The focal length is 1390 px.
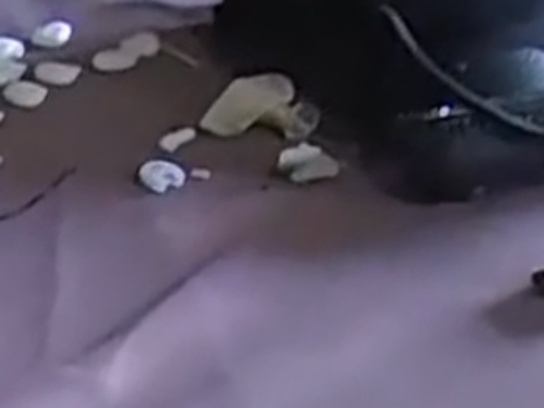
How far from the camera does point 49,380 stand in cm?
45.0

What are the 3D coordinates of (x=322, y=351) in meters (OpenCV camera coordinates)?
(0.016, 0.048, 0.452)

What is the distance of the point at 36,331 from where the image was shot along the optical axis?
0.484m

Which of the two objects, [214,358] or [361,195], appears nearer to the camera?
[214,358]

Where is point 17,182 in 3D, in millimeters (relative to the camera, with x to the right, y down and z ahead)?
(-109, -9, 595)

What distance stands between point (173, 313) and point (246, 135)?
140 mm

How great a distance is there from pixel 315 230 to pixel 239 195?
4.4 centimetres

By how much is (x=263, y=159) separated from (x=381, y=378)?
0.540 ft

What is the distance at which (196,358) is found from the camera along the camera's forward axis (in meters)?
0.454

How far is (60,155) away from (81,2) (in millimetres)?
208

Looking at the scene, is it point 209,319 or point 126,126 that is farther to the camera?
point 126,126

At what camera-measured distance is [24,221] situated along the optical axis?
0.561 meters

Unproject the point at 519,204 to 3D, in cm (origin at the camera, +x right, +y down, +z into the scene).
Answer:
(9.5, 0.0, 52.9)

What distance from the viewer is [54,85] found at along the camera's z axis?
0.682 m

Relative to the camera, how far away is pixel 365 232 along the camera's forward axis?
530mm

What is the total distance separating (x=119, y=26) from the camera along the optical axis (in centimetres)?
76.1

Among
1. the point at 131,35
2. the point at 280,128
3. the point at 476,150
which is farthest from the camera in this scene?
the point at 131,35

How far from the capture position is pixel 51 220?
557 mm

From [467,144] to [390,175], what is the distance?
4.9cm

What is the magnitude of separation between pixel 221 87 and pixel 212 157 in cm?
5.3

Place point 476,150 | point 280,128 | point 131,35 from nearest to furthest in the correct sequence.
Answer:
point 476,150, point 280,128, point 131,35

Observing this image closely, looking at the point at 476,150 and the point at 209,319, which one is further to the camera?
the point at 476,150

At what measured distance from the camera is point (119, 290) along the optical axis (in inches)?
19.81
